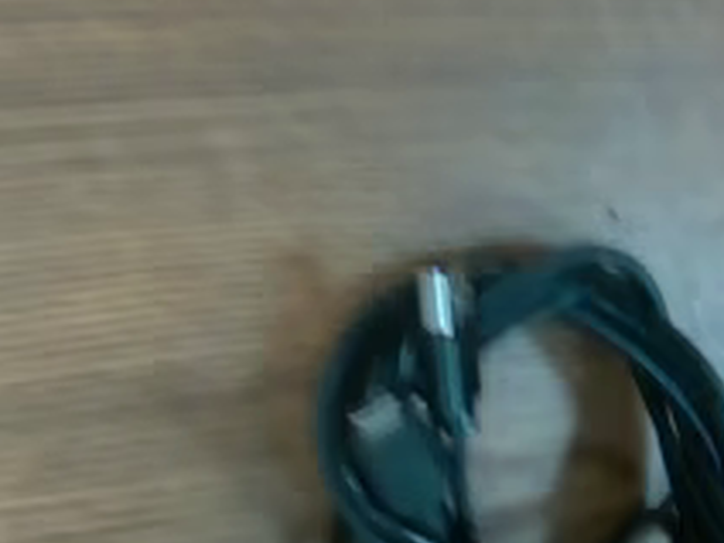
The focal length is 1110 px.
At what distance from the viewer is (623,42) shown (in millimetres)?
258

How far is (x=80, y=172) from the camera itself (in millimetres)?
210

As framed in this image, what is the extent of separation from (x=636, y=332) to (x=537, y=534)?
49mm

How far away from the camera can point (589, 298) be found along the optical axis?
0.239 metres

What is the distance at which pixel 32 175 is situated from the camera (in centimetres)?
20.7

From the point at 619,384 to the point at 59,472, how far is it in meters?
0.126

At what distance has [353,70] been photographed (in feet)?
0.763

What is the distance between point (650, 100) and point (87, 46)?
13.0cm

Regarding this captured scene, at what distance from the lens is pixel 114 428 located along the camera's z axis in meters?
0.212

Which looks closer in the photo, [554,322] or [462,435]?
[462,435]

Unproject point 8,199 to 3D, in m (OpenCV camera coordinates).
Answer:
(-0.067, -0.014, 0.205)

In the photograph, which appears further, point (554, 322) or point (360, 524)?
point (554, 322)

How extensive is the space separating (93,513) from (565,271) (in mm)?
107

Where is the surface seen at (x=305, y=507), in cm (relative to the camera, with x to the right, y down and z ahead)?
(-1.2, 4.8, 22.7)

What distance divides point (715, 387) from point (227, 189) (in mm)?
112

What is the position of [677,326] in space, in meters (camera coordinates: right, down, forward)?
(0.072, 0.012, 0.263)

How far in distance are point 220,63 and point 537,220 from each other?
7.9 cm

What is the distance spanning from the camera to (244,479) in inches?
8.75

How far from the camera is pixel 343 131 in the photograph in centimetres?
23.1

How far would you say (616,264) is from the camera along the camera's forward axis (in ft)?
0.791
